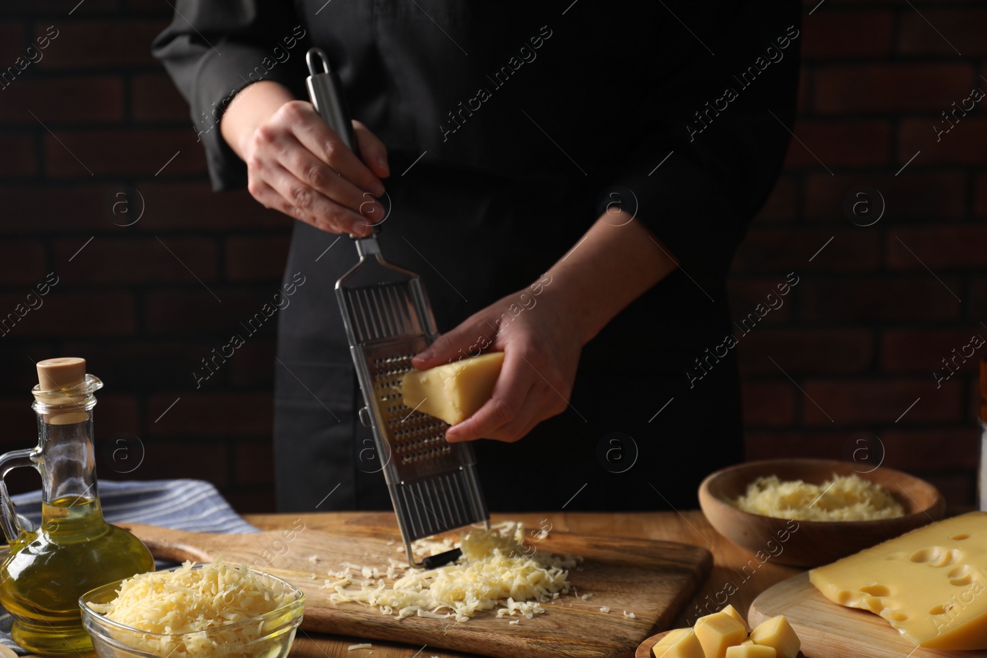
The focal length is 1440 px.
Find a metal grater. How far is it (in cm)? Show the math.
Location: (381, 368)
Edges: (314, 49), (448, 562)
Size in the image = sqrt((448 - 314)^2 + (562 - 49)^2) = 530 px
Actual size: about 36.8 cm
Depth = focal length * actual size / size in the image = 1440 * 36.8 / 530 = 100.0 cm
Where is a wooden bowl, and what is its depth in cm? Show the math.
Location: (812, 532)
Edges: (705, 512), (944, 510)
Size in the image = sqrt((944 - 705)^2 + (512 - 510)^2) = 239 px
Actual size: about 16.3 cm
Depth = focal length * actual size / size in the image = 1440 * 16.3 / 239 = 98.2 cm
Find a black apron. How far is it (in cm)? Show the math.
Location: (468, 279)
Edges: (279, 315), (736, 409)
Size in the image = sqrt((736 - 279)^2 + (409 - 315)^2) = 467 px
Actual size: about 38.3 cm
Depth = focal length * actual size / size in the image = 1440 * 38.3 / 467 = 118.1 cm
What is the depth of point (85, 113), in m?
1.576
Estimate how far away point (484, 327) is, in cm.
101.0
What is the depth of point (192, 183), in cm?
159.4
